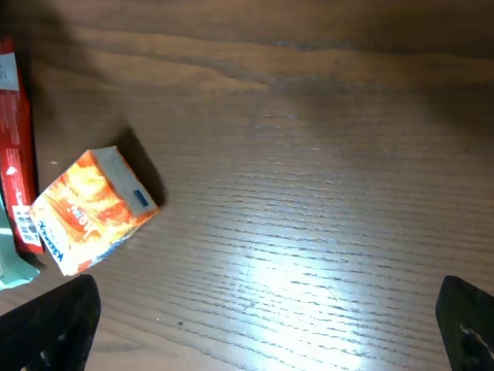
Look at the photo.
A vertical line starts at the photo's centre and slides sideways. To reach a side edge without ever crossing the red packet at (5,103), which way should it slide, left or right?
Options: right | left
right
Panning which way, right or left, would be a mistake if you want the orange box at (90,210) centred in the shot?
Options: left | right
right
